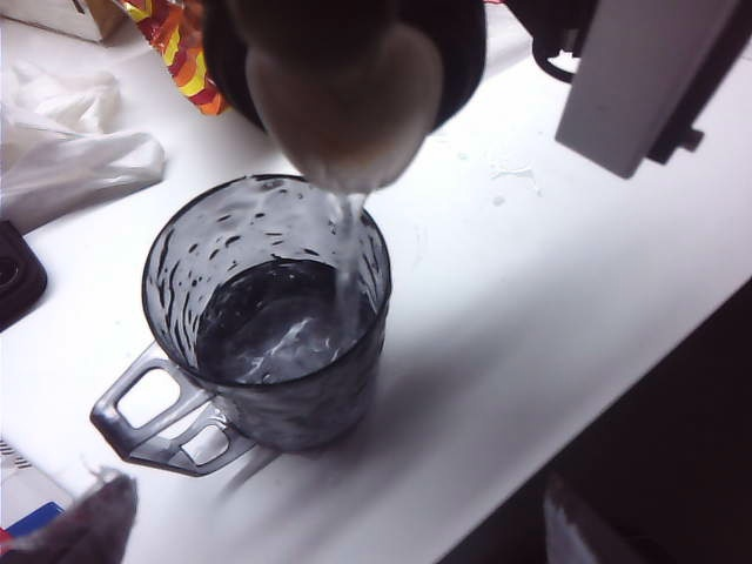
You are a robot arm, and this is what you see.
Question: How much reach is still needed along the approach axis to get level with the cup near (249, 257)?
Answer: About 12.5 cm.

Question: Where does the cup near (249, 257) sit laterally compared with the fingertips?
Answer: 4.6 cm left.

